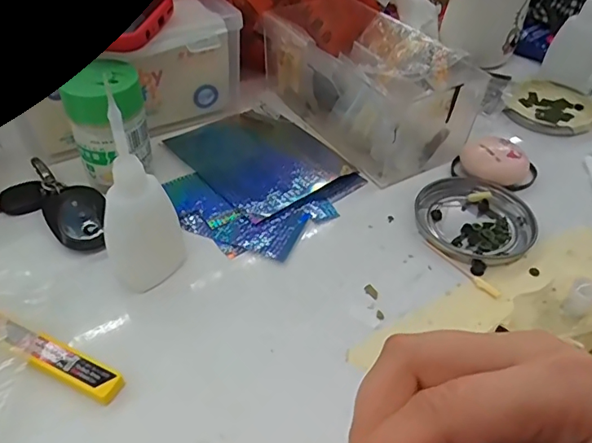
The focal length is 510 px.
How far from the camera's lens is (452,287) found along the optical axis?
0.314 metres

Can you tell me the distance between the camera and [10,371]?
25.2 cm

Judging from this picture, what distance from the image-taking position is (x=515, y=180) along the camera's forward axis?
37.6cm

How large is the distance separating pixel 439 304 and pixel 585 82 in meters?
0.351

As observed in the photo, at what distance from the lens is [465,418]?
0.136 meters

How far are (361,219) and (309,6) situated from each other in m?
0.217

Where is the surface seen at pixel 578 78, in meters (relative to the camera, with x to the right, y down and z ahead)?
(0.285, -0.144, 0.515)

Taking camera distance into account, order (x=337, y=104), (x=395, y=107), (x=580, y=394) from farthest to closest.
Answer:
1. (x=337, y=104)
2. (x=395, y=107)
3. (x=580, y=394)

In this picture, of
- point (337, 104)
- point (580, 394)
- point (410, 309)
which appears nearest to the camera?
point (580, 394)

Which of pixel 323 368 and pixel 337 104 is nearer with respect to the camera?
pixel 323 368

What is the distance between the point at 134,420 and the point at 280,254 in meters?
0.129

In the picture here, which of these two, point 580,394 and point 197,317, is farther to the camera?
point 197,317

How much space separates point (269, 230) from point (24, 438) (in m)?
0.178

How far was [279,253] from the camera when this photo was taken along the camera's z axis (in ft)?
1.069

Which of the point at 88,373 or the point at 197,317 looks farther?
the point at 197,317

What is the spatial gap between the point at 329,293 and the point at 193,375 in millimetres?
92

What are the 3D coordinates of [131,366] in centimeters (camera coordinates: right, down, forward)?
(-8.5, 7.5, 26.4)

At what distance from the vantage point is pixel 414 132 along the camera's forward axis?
1.206ft

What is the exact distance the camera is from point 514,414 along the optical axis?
0.136 metres

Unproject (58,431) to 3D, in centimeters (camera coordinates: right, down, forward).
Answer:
(-11.1, 9.8, 23.9)

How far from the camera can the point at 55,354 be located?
26.1 centimetres

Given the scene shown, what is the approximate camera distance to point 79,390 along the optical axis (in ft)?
0.820

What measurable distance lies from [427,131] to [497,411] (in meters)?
0.268
